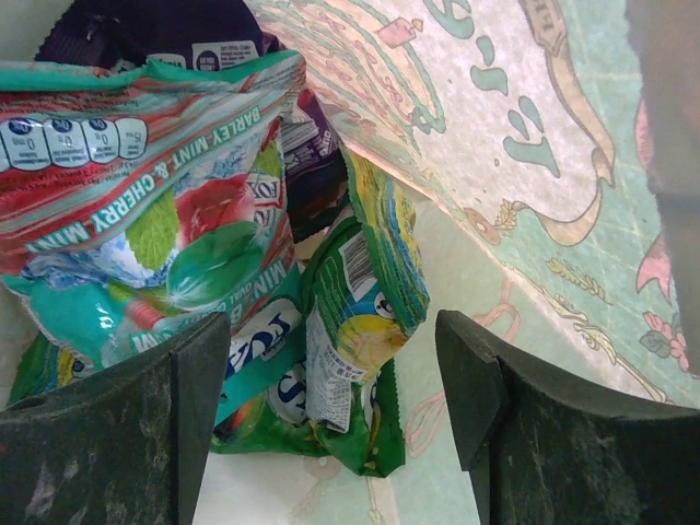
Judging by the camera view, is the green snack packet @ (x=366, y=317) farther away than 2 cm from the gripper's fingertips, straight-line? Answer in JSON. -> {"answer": true}
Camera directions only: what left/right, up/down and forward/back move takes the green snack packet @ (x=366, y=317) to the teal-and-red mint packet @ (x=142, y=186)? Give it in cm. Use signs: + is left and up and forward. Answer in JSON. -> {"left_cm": 7, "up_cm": 5, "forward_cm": -4}
